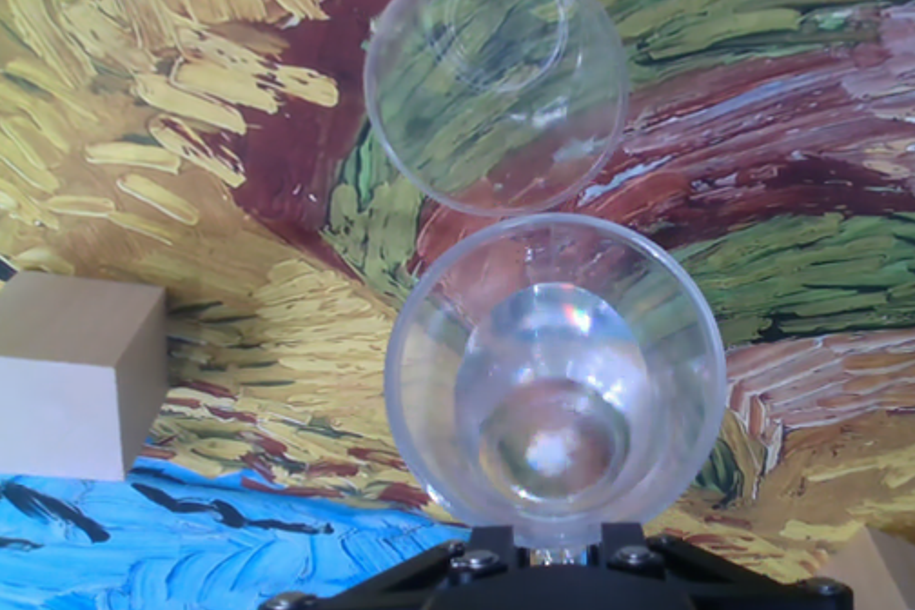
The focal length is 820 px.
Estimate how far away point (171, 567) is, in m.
0.446
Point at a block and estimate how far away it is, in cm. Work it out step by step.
Location: (68, 371)
Endpoints: (76, 278), (76, 478)
Span in the image = 478 - 278 = 200 px
True span ≈ 8.2 cm
Depth = focal length · true span / span in the image = 820 · 8.2 / 200 = 33.6 cm
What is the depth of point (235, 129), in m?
0.324
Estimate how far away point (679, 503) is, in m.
0.456
